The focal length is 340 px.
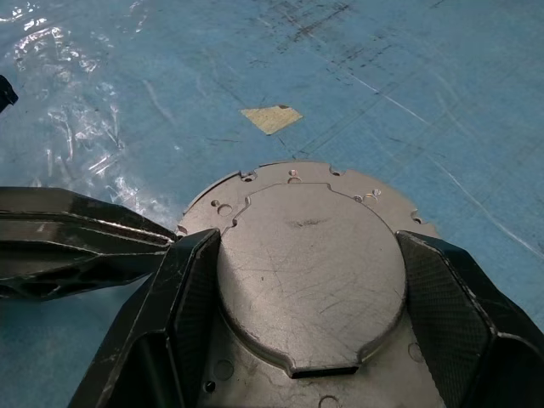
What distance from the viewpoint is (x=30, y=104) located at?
0.221 meters

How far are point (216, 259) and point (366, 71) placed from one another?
0.541 feet

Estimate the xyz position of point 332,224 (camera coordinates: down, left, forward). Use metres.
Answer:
(0.006, -0.020, 0.100)

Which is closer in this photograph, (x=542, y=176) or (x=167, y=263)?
(x=167, y=263)

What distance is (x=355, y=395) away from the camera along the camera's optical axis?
7.7cm

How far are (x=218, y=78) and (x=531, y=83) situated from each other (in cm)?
18.4

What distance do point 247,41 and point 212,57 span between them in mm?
28

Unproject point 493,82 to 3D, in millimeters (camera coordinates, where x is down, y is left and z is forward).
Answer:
(-71, -130, 190)

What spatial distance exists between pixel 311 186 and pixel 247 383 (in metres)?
0.061

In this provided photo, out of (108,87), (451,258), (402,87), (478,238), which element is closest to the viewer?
(451,258)

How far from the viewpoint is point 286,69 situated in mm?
214

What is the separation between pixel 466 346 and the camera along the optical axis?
0.216ft

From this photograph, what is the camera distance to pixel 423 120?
0.593 feet

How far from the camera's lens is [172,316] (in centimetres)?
6.4

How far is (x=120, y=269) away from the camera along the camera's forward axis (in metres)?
0.093

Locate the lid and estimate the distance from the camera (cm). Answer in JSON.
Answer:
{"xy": [315, 297], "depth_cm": 8.6}

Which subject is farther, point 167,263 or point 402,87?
point 402,87

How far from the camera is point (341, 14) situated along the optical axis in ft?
0.782
